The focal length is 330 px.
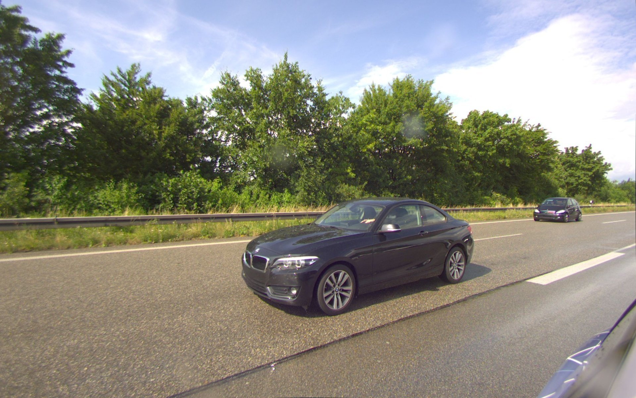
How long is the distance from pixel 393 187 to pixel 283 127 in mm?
10218

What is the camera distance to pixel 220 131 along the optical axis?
767 inches

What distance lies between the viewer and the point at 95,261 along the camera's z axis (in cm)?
707

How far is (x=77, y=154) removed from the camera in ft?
46.2

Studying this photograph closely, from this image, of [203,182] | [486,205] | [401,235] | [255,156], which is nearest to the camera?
[401,235]

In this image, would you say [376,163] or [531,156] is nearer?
[376,163]

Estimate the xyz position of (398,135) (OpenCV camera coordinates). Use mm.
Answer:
(5850, -3944, 22597)

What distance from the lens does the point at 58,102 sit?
12420 millimetres

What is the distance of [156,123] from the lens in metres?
16.6

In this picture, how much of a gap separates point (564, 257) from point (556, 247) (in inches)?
80.3

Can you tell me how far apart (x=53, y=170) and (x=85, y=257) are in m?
7.57

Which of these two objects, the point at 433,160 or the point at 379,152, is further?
the point at 433,160

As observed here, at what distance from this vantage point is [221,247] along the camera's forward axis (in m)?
9.01

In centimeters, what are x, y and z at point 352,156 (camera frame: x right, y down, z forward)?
(258, -248, 2190)

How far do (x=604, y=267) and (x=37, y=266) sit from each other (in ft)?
38.5

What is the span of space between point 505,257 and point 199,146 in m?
15.1

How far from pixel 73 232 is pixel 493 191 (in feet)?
105

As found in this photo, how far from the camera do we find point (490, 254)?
8298 millimetres

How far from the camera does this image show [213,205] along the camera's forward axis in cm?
1512

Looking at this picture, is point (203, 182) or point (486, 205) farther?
point (486, 205)

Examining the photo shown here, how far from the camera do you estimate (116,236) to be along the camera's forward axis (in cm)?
984

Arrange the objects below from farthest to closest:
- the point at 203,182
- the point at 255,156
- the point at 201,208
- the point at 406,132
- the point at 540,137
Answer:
the point at 540,137 > the point at 406,132 > the point at 255,156 > the point at 203,182 > the point at 201,208

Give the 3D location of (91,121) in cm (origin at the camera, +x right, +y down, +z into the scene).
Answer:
(-1009, -322, 1495)
